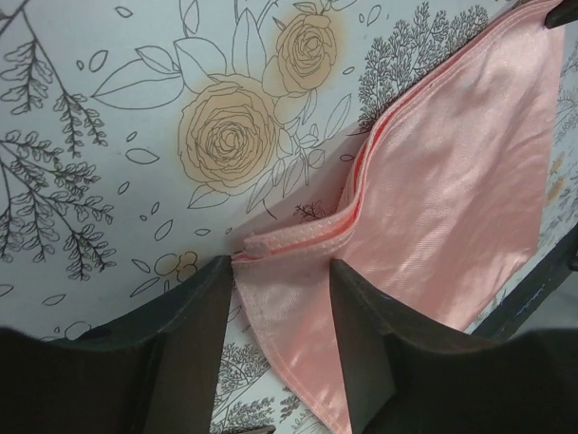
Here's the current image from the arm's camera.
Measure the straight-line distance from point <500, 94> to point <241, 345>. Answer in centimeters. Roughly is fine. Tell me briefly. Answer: I'd say 19 cm.
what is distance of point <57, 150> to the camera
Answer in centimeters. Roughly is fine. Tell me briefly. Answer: It's 10 cm away.
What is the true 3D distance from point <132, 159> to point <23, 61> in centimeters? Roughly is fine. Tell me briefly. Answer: About 4 cm, straight-line.
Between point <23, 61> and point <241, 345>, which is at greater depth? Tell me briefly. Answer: Point <241, 345>, by depth.
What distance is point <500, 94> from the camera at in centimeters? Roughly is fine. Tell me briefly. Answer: Around 21 cm.
